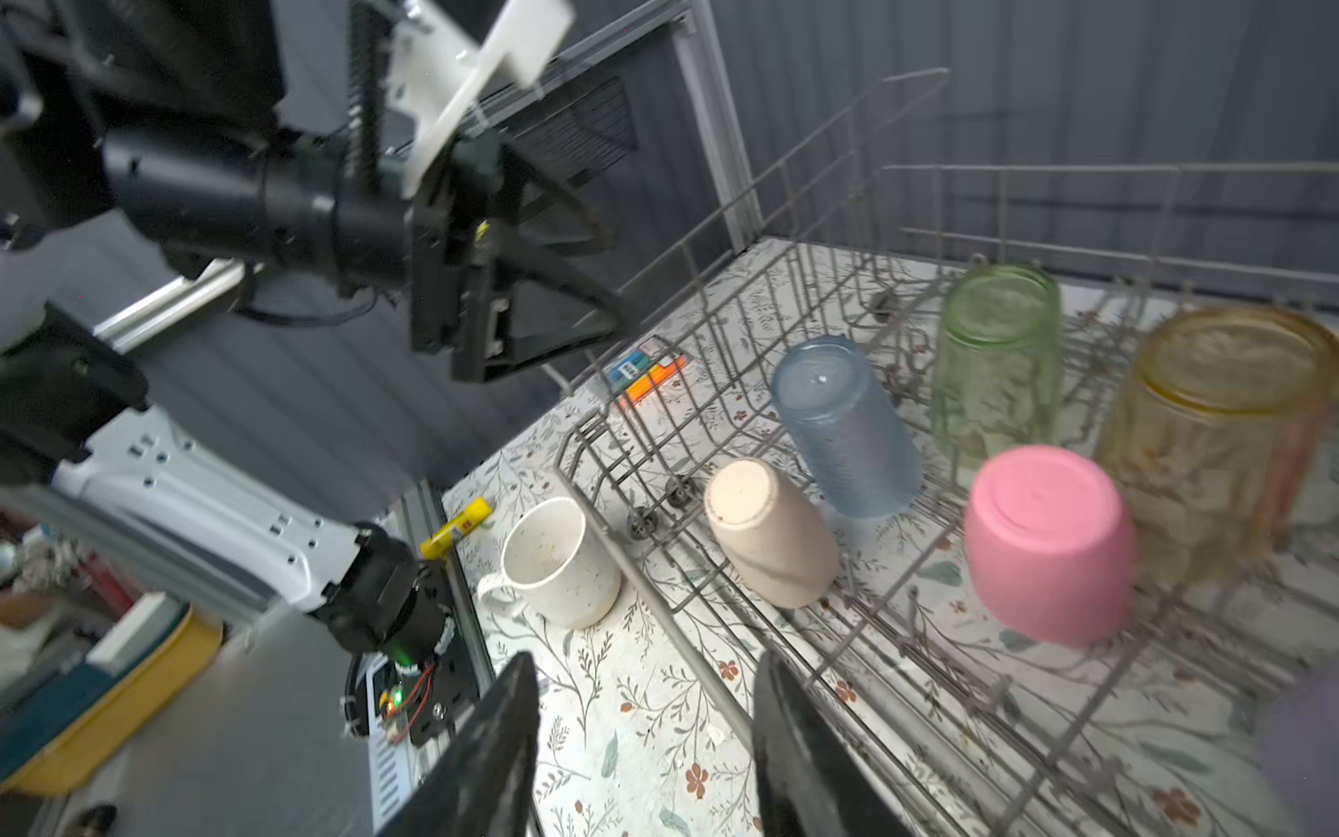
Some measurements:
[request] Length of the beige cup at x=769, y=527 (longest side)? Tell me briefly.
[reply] Maybe 115 mm.
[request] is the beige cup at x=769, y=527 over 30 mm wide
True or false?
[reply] true
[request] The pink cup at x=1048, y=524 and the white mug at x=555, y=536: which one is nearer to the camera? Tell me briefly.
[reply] That would be the pink cup.
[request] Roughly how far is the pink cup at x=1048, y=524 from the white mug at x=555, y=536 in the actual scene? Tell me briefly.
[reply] Close to 397 mm.
